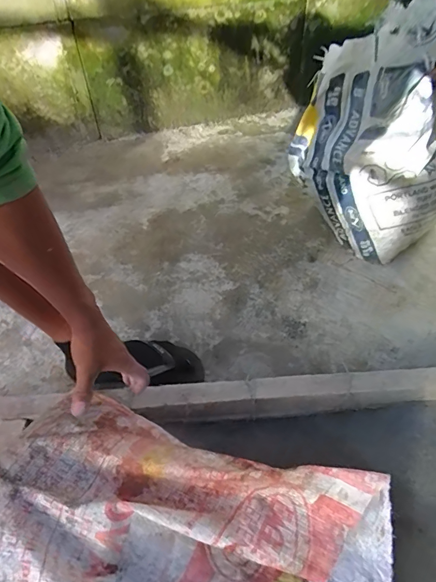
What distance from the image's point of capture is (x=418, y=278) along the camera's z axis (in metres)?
0.93

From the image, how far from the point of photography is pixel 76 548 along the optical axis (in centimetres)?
44.0

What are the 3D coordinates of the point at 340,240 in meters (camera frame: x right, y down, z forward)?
(0.308, -0.125, 1.005)

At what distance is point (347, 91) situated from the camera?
2.780 feet

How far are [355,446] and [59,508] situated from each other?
45.6cm

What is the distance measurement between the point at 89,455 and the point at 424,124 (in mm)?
797

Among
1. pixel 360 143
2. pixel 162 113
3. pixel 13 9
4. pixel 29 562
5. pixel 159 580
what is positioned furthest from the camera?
pixel 162 113

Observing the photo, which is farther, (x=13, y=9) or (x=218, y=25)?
(x=218, y=25)

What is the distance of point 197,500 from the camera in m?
0.49

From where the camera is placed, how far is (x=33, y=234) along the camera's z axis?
403 mm

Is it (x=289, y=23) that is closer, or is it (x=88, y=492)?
(x=88, y=492)

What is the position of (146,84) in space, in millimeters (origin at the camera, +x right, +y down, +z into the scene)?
(-230, -671, 1335)

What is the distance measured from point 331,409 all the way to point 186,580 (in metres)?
0.36

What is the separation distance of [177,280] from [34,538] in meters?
0.61

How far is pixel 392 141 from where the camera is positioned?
0.81 metres

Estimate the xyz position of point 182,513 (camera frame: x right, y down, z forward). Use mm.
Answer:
(-41, 254, 457)

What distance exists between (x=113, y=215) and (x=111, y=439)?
2.480 feet

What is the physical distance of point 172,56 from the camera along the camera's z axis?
1288 millimetres

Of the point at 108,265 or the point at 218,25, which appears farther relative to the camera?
the point at 218,25

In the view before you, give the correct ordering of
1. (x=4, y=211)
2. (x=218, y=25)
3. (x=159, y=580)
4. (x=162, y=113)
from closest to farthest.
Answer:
1. (x=4, y=211)
2. (x=159, y=580)
3. (x=218, y=25)
4. (x=162, y=113)

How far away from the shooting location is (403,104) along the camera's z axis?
30.00 inches

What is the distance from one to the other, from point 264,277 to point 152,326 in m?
0.28

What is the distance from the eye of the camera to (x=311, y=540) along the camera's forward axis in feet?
1.52
